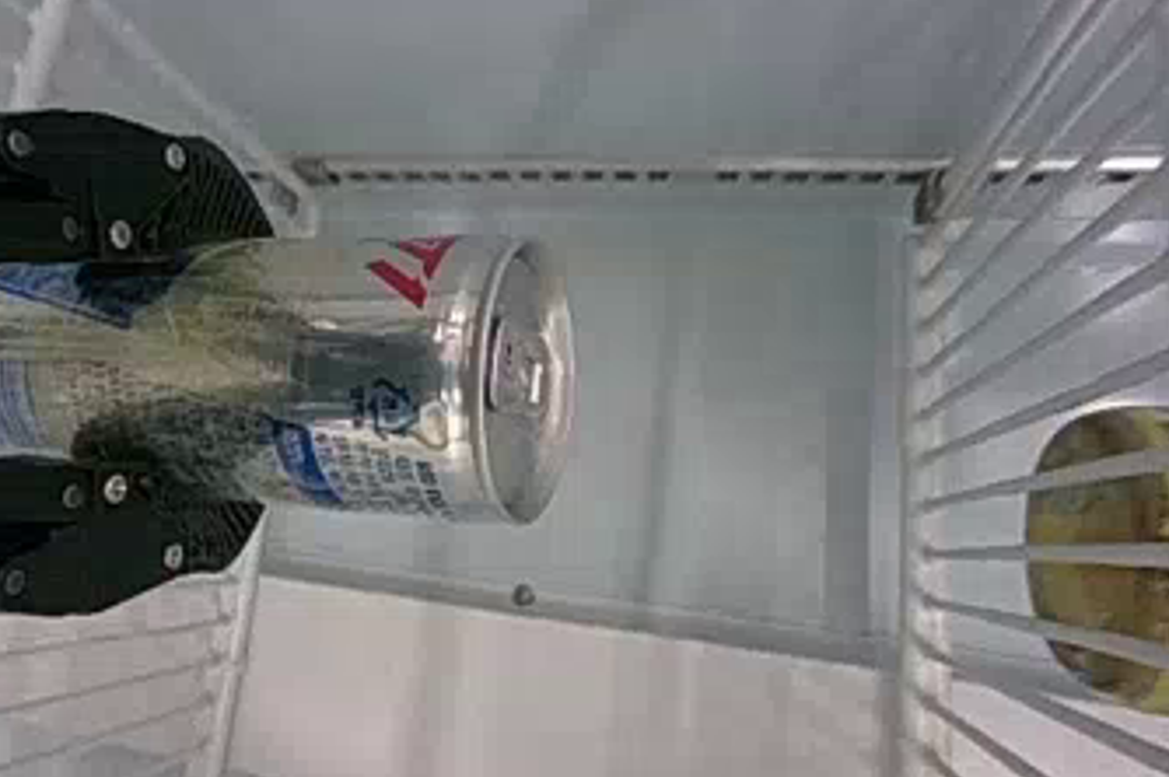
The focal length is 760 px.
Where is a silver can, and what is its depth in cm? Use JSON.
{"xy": [334, 379], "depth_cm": 13.0}
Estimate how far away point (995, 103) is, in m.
0.24
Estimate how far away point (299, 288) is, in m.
0.14
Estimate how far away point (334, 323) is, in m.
0.13
